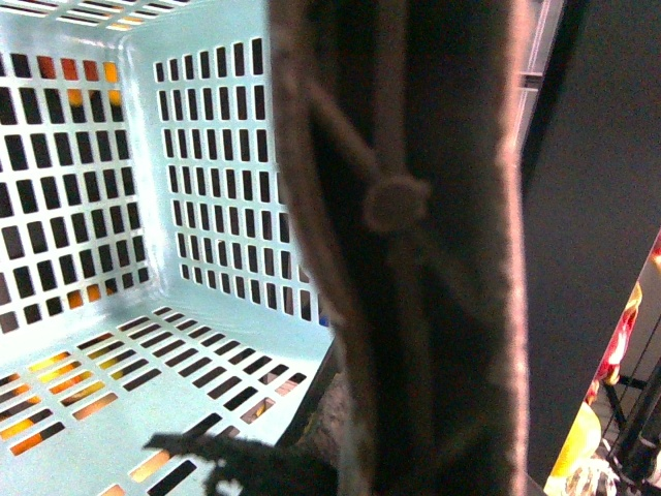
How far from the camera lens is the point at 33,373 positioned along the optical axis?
0.271m

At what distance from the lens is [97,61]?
0.277 m

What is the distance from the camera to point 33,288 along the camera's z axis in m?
0.282

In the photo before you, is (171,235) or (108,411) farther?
(171,235)

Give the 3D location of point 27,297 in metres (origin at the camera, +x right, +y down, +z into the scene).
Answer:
(-0.206, 0.029, 0.279)

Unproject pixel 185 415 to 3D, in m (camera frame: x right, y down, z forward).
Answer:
(-0.084, 0.094, 0.239)

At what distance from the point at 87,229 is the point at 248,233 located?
116 millimetres

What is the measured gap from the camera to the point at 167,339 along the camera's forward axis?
302 mm

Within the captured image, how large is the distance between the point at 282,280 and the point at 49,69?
0.203 metres

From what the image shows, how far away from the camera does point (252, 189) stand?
29.1 centimetres

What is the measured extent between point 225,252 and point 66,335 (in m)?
0.130

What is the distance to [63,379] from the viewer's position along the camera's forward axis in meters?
0.265

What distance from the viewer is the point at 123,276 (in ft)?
1.079

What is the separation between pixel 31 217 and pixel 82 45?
0.386 feet

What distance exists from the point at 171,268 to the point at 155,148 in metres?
0.098

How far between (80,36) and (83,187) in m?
0.099

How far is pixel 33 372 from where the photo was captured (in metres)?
0.272

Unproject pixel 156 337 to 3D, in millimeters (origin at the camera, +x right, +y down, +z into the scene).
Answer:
(-128, 62, 304)

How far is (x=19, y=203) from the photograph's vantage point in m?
0.262
